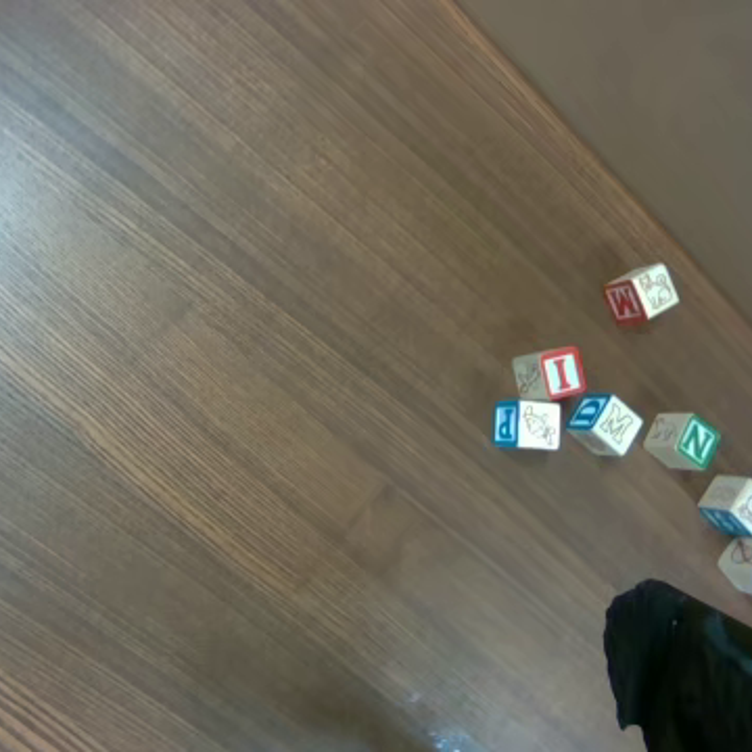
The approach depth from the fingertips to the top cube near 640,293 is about 36.8 centimeters.
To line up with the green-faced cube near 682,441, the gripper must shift right.
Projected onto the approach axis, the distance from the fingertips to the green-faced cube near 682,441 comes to 32.4 centimeters.
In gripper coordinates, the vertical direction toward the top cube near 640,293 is down.
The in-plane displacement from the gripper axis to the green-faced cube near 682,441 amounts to 25.9 centimeters right and 16.9 centimeters down.
